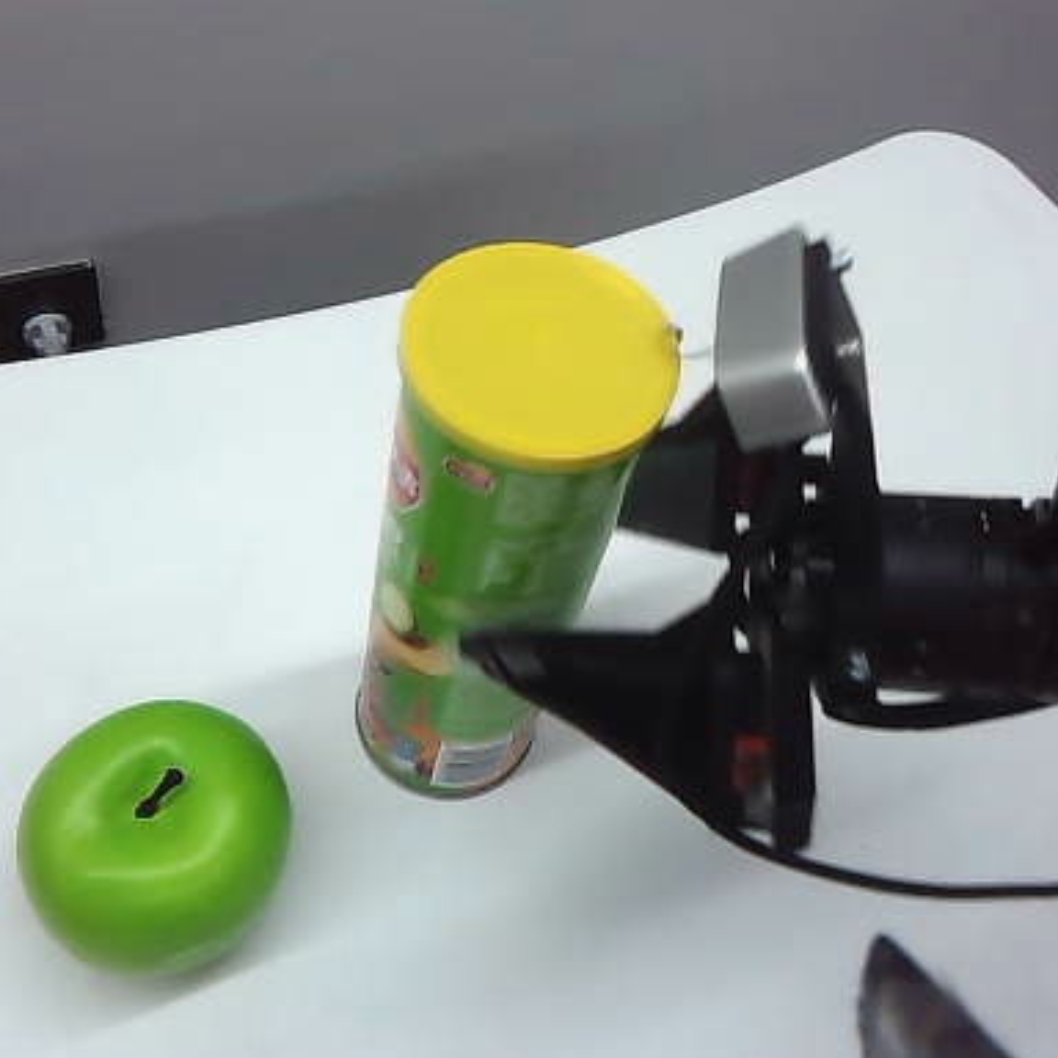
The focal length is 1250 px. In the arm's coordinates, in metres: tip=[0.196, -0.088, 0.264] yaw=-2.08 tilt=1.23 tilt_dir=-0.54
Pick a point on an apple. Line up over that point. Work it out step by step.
Apple: pixel (155, 827)
Spot straight below the gripper: below the picture
Error right in the picture ~ -0.071 m
Error up in the picture ~ 0.130 m
Picture right, in the arm's axes = (cos(yaw), sin(yaw)) = (cos(-2.08), sin(-2.08)) = (-0.487, -0.873)
Picture up, in the arm's axes = (-sin(yaw), cos(yaw)) = (0.873, -0.487)
Move = error right * picture right + error up * picture up = -0.071 * (-0.487, -0.873) + 0.130 * (0.873, -0.487) = (0.148, -0.001) m
New position = tip + move = (0.196, -0.088) + (0.148, -0.001) = (0.344, -0.089) m
Length of the move = sqrt(0.148**2 + (-0.001)**2) = 0.148 m
Already lined up (within 0.02 m)? 0.148 >= 0.02, so no
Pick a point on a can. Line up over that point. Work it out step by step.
Can: pixel (491, 505)
Spot straight below the gripper: below the picture
Error right in the picture ~ 0.016 m
Error up in the picture ~ 0.162 m
Picture right, in the arm's axes = (cos(yaw), sin(yaw)) = (cos(-2.08), sin(-2.08)) = (-0.487, -0.873)
Picture up, in the arm's axes = (-sin(yaw), cos(yaw)) = (0.873, -0.487)
Move = error right * picture right + error up * picture up = 0.016 * (-0.487, -0.873) + 0.162 * (0.873, -0.487) = (0.134, -0.093) m
New position = tip + move = (0.196, -0.088) + (0.134, -0.093) = (0.330, -0.181) m
Length of the move = sqrt(0.134**2 + (-0.093)**2) = 0.163 m
Already lined up (within 0.02 m)? 0.163 >= 0.02, so no
